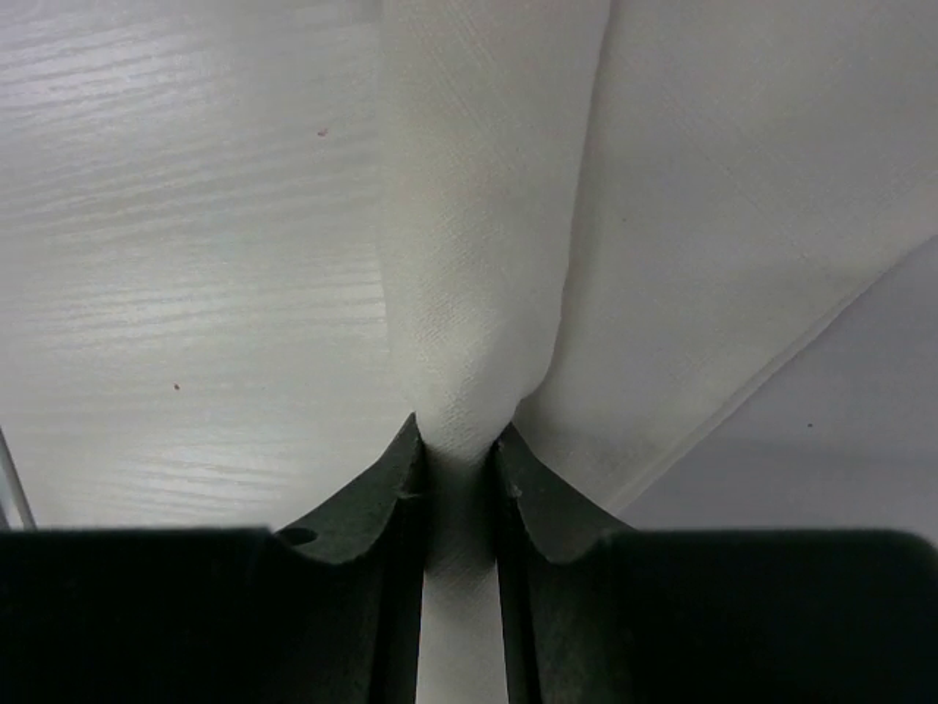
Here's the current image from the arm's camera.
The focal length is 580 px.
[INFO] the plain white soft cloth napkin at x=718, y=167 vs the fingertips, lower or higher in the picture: Higher
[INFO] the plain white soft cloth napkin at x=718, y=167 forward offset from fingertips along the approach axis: 3 cm
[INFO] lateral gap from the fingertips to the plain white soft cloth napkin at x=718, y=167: Right by 6 cm
